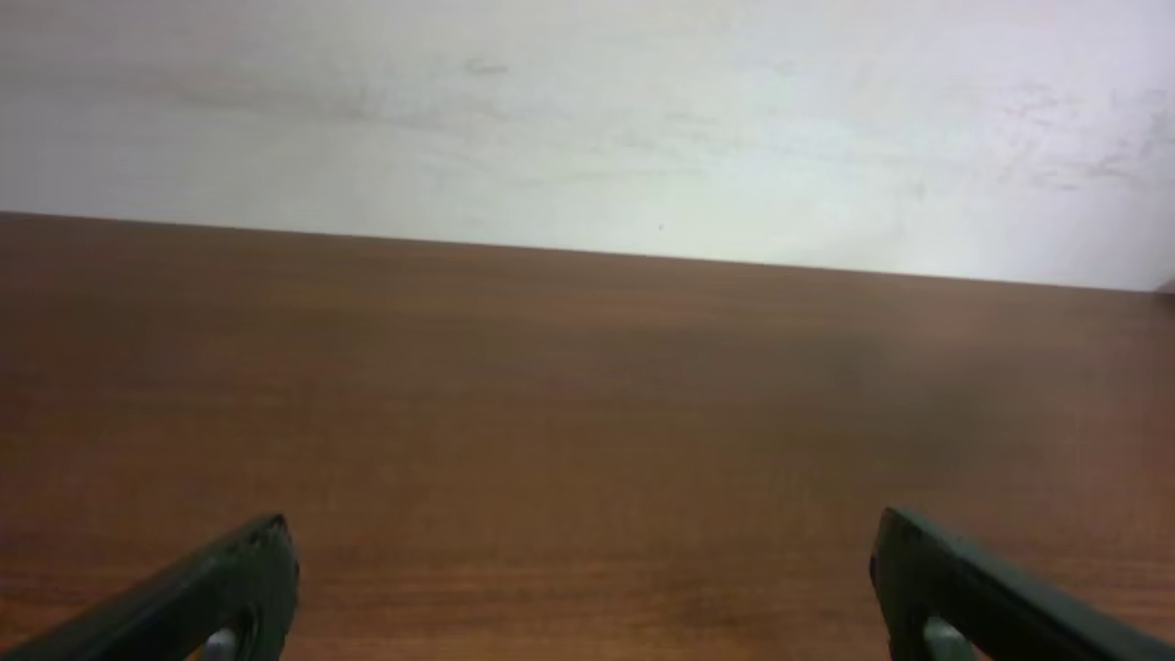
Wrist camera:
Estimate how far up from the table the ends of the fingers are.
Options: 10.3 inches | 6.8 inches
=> 6.8 inches
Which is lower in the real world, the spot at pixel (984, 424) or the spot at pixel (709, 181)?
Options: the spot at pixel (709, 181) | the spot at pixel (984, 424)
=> the spot at pixel (984, 424)
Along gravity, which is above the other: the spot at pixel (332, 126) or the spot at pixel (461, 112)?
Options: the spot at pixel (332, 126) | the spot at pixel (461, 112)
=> the spot at pixel (461, 112)
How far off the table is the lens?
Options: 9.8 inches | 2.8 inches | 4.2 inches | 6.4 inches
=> 9.8 inches
